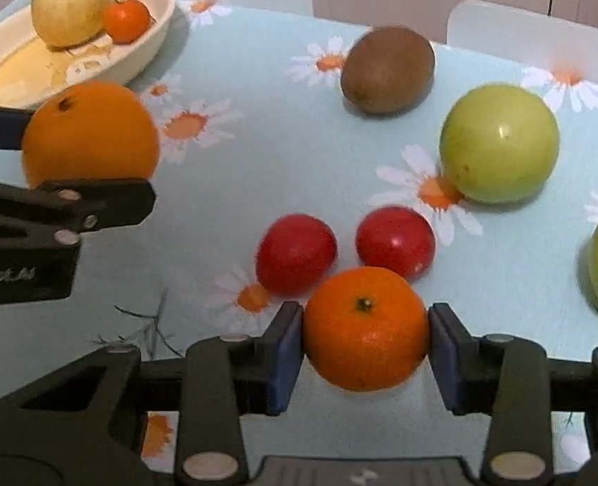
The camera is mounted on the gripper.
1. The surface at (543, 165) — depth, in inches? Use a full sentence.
The range from the camera to the surface at (543, 165) is 8.2 in.
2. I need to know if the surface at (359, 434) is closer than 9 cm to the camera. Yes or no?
No
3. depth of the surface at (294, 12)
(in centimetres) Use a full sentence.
Looking through the camera, the surface at (294, 12) is about 36.8 cm away.
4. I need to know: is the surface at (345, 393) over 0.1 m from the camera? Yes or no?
Yes
